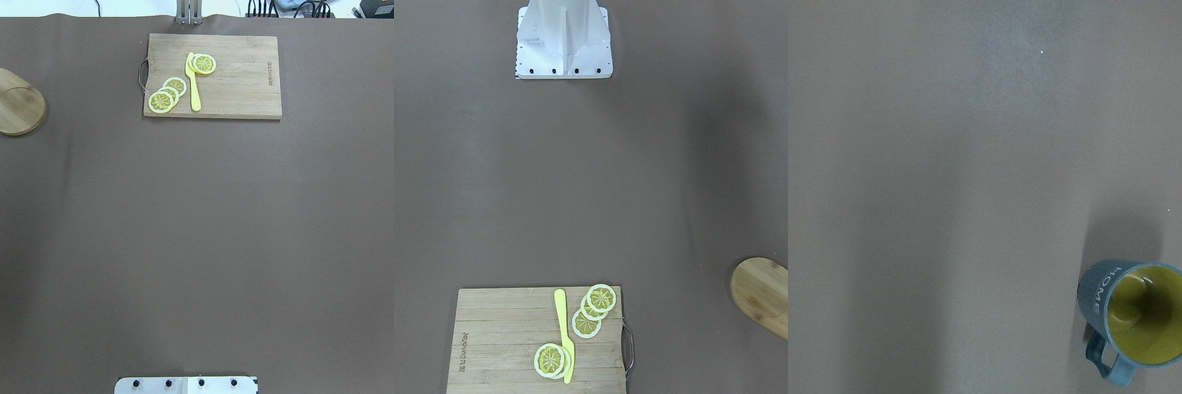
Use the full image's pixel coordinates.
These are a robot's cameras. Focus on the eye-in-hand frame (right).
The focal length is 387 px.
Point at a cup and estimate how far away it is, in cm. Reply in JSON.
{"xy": [1142, 317], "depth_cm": 41.2}
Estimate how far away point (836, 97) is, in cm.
40.8
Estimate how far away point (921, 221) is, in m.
0.40
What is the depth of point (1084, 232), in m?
0.42
